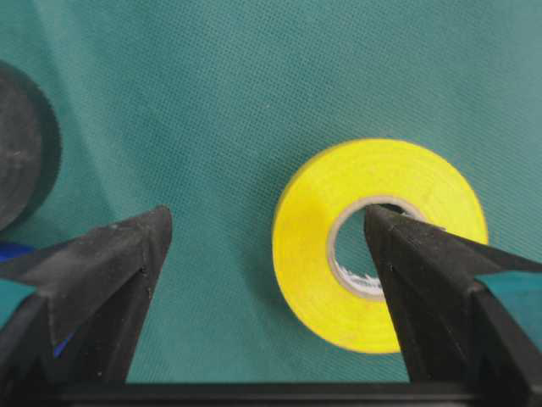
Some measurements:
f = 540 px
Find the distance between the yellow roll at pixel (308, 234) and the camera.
Around 186 mm
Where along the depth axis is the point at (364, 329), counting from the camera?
Around 189 mm
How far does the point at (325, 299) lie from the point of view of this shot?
Around 188 mm
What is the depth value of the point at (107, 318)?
Around 134 mm
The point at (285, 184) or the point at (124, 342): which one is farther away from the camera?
The point at (285, 184)
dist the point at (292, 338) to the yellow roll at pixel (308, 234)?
Around 49 mm
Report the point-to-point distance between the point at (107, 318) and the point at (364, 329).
Around 94 mm
